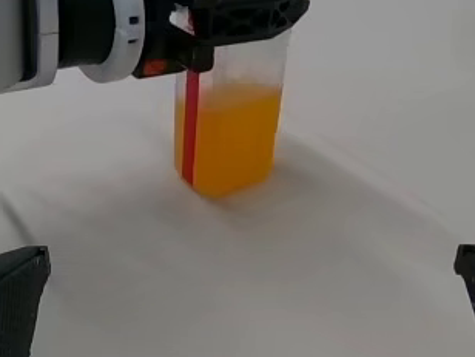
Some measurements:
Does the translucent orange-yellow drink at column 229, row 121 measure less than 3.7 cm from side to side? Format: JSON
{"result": false}
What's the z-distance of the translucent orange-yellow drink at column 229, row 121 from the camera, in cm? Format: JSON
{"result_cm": 34.7}
